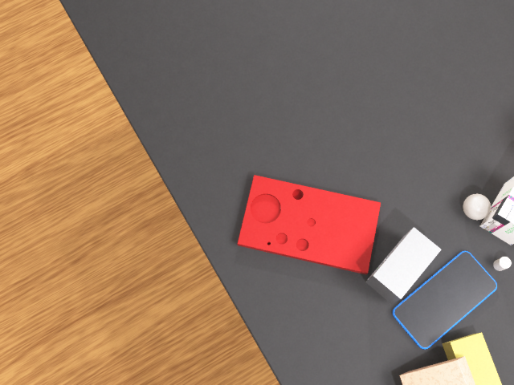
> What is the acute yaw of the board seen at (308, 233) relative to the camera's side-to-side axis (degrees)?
13°.
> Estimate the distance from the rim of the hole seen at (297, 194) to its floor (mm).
12 mm.
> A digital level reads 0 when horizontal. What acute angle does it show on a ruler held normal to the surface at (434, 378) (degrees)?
56°.
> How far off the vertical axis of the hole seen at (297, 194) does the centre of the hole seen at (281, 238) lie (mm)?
74 mm.
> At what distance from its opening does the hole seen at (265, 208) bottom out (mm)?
6 mm.
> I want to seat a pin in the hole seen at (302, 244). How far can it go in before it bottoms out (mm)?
6 mm.
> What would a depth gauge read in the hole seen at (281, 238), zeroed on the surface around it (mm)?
5 mm.
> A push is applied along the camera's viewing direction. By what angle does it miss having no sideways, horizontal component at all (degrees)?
16°.
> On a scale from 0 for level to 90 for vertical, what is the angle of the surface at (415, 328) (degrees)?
0°.
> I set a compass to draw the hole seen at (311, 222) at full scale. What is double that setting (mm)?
13 mm.
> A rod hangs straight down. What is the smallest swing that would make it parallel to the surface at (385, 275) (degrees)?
90°.
